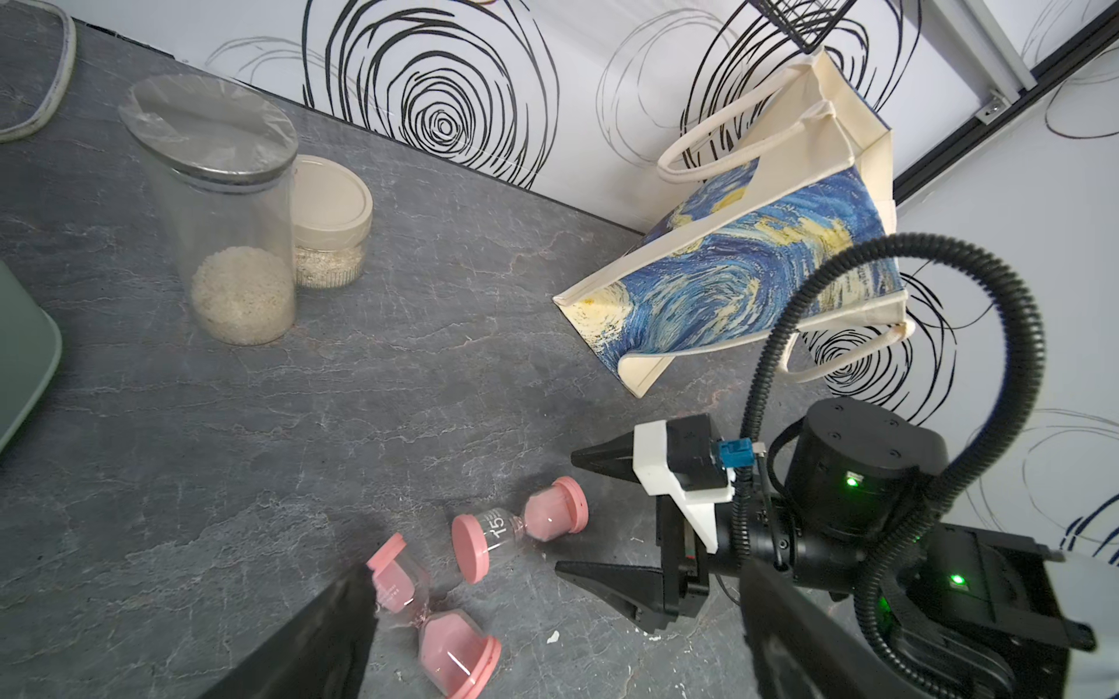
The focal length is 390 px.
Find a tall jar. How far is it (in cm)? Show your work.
Pixel: (215, 137)
Opposite edges: (164, 226), (291, 179)
Size in pixels = √((291 − 164)² + (226 − 179)²) = 135 px
Physical size ≈ 7.3 cm
Distance from the camera = focal length × physical size ÷ size in pixels = 390 × 7.3 ÷ 135 = 21.1 cm
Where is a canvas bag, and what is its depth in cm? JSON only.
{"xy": [794, 197], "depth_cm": 31.0}
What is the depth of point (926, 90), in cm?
58.7
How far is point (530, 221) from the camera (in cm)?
54.9
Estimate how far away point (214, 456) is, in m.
0.257
